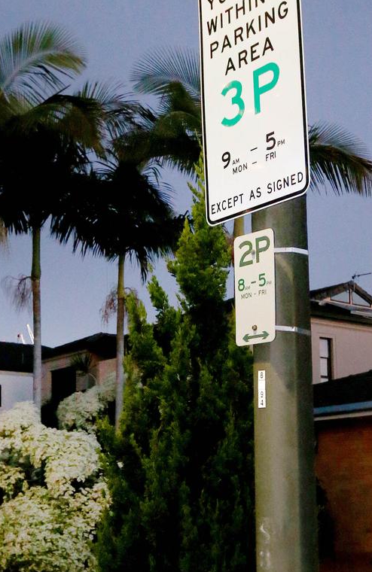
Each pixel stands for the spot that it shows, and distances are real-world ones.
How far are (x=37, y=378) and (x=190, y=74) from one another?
7088 mm

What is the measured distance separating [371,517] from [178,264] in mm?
15039

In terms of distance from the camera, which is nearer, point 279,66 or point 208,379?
point 279,66

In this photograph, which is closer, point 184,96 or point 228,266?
point 228,266

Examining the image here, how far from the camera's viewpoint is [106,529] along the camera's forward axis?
5678mm

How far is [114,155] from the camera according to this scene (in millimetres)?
20242

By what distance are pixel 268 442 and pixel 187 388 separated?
245cm

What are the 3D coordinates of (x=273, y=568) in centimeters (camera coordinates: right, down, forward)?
(31, 99, 324)

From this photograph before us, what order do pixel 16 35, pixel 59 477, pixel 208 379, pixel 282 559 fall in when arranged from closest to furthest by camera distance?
pixel 282 559, pixel 208 379, pixel 59 477, pixel 16 35

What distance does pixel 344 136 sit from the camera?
18.4 meters

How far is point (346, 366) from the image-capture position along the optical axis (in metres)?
29.6

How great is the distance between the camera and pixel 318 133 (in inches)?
720

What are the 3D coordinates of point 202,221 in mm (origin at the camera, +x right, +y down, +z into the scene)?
(107, -427, 6101)

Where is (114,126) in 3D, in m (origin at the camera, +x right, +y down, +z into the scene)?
(-1.51, -3.38, 19.56)

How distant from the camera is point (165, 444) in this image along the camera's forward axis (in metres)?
5.59

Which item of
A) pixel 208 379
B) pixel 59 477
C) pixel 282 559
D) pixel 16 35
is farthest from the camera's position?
pixel 16 35

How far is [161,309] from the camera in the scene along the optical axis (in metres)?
6.26

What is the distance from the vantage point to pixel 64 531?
1418cm

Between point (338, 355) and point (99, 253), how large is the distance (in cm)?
1121

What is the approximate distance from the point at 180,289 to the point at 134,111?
46.6ft

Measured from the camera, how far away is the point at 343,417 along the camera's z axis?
19828 millimetres

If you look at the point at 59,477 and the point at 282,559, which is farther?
the point at 59,477

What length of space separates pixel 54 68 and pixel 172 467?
13.8 metres
